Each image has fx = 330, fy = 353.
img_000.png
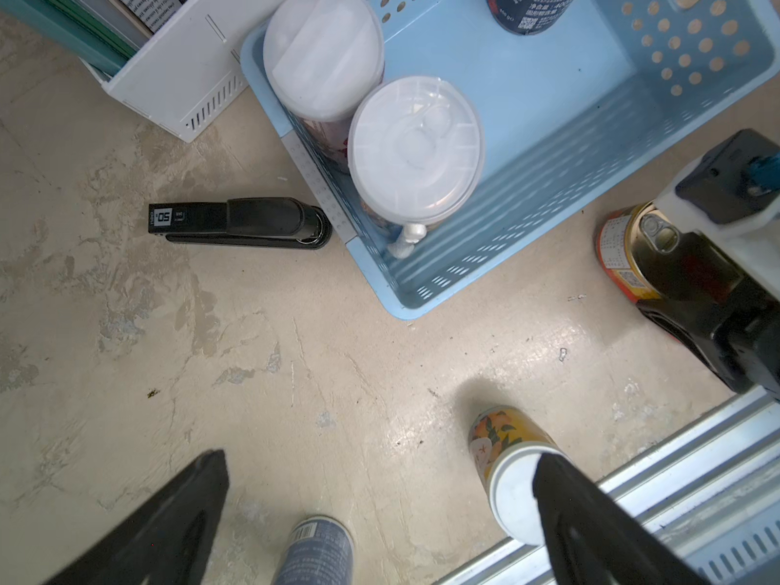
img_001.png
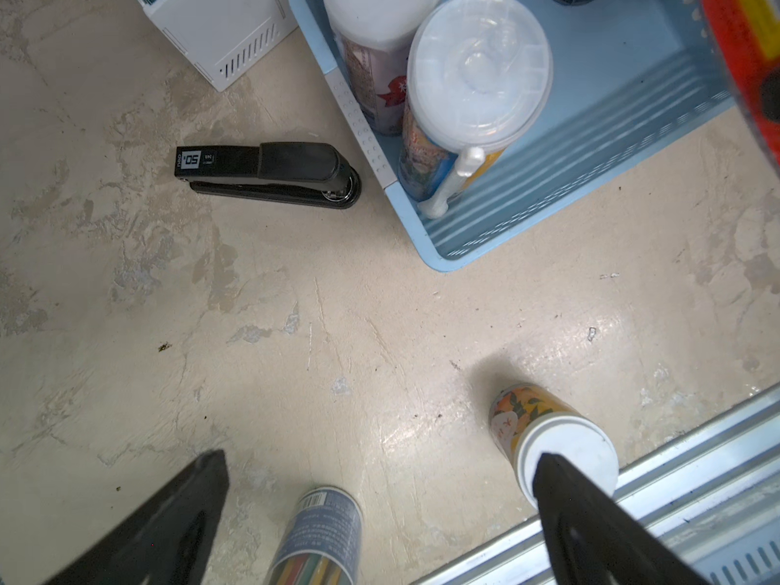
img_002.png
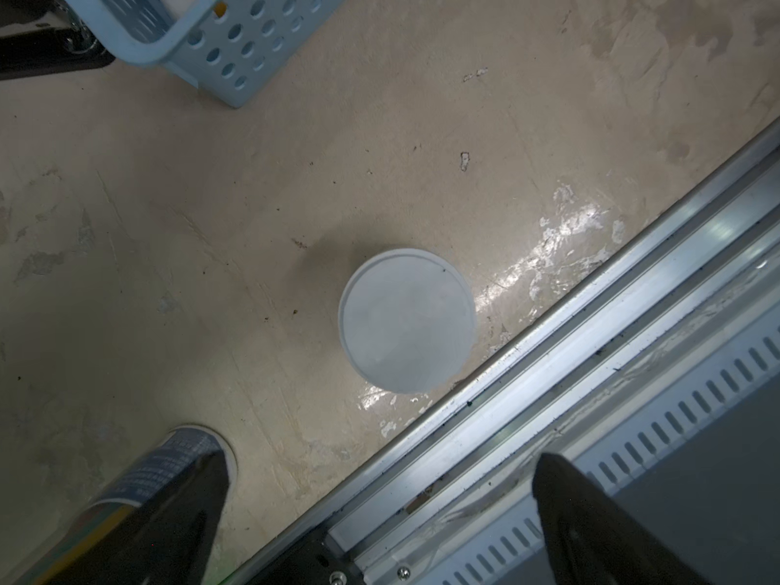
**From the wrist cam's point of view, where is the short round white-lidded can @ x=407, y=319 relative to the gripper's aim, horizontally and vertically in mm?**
10 millimeters right, then 7 millimeters up

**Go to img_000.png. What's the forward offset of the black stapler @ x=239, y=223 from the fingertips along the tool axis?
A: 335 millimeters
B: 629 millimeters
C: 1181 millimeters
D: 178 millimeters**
D

